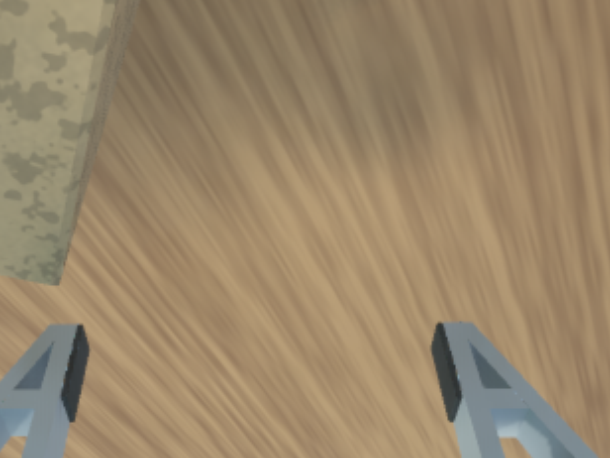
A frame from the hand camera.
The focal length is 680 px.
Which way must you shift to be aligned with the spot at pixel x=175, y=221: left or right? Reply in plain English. That's left.
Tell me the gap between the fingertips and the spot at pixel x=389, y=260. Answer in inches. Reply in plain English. Approximately 2.1 in.
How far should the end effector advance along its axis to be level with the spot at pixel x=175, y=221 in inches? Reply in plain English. The spot at pixel x=175, y=221: 1.5 in.
